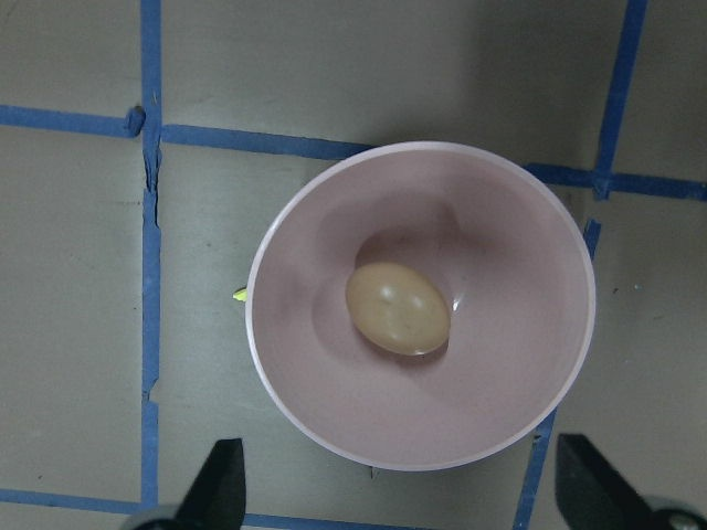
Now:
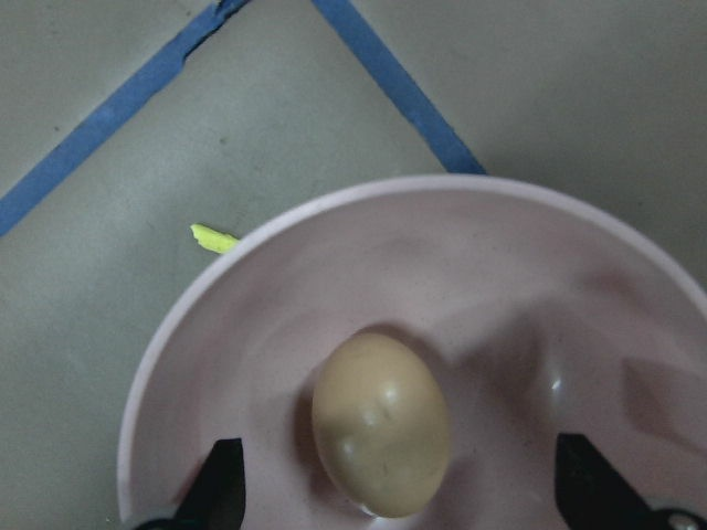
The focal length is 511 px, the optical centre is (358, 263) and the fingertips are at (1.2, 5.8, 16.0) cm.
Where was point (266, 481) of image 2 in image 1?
[374, 380]
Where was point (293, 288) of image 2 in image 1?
[299, 283]
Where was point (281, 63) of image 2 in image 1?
[199, 184]
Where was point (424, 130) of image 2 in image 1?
[293, 151]
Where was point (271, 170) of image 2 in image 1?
[242, 237]
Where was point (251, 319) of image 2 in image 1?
[292, 315]
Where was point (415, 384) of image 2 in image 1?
[394, 276]
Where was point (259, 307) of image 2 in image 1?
[290, 307]
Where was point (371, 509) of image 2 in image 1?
[422, 350]
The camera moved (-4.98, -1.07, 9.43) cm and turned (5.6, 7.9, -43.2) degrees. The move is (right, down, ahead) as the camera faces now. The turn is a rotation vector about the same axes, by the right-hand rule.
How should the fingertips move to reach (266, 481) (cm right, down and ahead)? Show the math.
Same point in image 1: (374, 380)
Lens distortion: small
Without the rotation = (374, 380) rotated by (-5.6, -7.9, 43.2) degrees = (202, 384)
Parallax in y = 384 − 481 = -97 px
Pixels from centre = 384 − 263 = 121 px
Depth = (focal length × move down − pixels from centre × move ahead) ÷ parallax = (511 × (-1.07) − 121 × 9.43) ÷ (-97) = (-546.77 − 1141.03) ÷ (-97) = -1687.8 ÷ (-97) = 17.4 cm
Right of the camera = (x − centre x) × depth ÷ focal length = (266 − 358) × 17.4 ÷ 511 = -3.1 cm
Down from the camera = (y − centre y) × depth ÷ focal length = (481 − 263) × 17.4 ÷ 511 = 7.4 cm
From the fingertips = (right, down, depth) − fingertips = (-3.1, 7.4, 17.4) − (1.2, 5.8, 16.0) = (-4.3, 1.6, 1.4) cm
Would closing now pinch that exact spot? maybe
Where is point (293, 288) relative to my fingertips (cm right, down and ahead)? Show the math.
Same point in image 1: (299, 283)
Lens distortion: small
Without the rotation = (299, 283) rotated by (-5.6, -7.9, 43.2) degrees = (216, 257)
Parallax in x = 216 − 293 = -77 px
Pixels from centre = 216 − 358 = -142 px
Depth = (focal length × move right − pixels from centre × move ahead) ÷ parallax = (511 × (-4.98) − (-142) × 9.43) ÷ (-77) = (-2544.78 − (-1339.06)) ÷ (-77) = -1205.72 ÷ (-77) = 15.7 cm
Right of the camera = (x − centre x) × depth ÷ focal length = (293 − 358) × 15.7 ÷ 511 = -2.0 cm
Down from the camera = (y − centre y) × depth ÷ focal length = (288 − 263) × 15.7 ÷ 511 = 0.8 cm
From the fingertips = (right, down, depth) − fingertips = (-2.0, 0.8, 15.7) − (1.2, 5.8, 16.0) = (-3.2, -5.0, -0.3) cm
Would closing now pinch that exact spot? no
